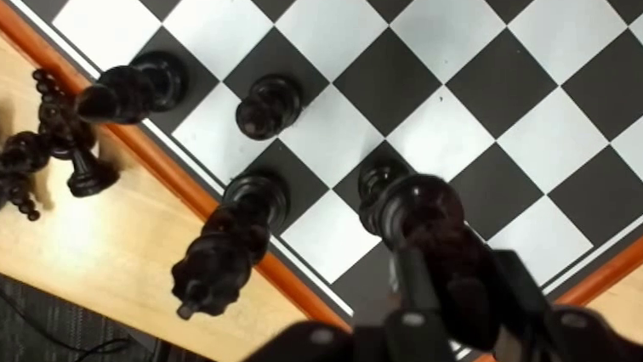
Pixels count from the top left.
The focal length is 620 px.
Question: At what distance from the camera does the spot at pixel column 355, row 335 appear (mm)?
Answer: Around 126 millimetres

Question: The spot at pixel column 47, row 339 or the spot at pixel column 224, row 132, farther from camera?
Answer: The spot at pixel column 47, row 339

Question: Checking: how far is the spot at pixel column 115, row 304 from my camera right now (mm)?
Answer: Around 396 millimetres

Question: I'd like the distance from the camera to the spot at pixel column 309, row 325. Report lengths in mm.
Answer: Around 118 millimetres

